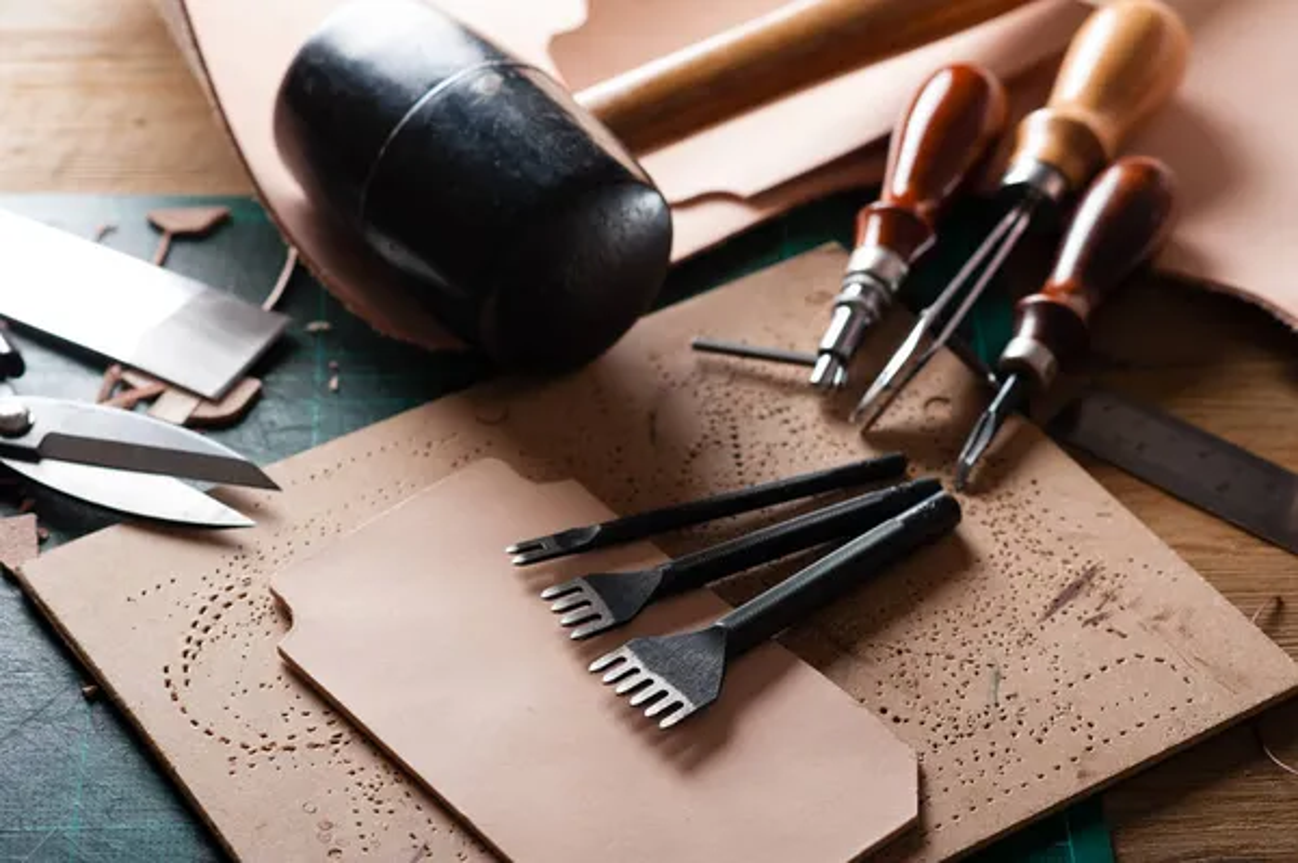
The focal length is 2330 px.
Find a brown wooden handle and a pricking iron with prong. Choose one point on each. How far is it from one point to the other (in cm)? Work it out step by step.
Brown wooden handle: at (933, 156), depth ≈ 64.1 cm
Pricking iron with prong: at (704, 509), depth ≈ 58.0 cm
Offset across the image ≈ 11.5 cm
Depth offset = 64.1 - 58.0 = 6.1 cm
Distance = sqrt(offset across the image^2 + depth offset^2) = sqrt(11.5^2 + 6.1^2) = 13.0 cm
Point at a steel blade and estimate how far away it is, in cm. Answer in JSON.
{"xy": [130, 444], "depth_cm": 57.1}
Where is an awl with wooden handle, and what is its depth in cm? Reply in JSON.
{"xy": [1078, 288], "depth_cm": 62.4}
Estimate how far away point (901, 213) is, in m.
0.633
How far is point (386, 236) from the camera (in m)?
0.607
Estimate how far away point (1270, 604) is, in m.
0.585
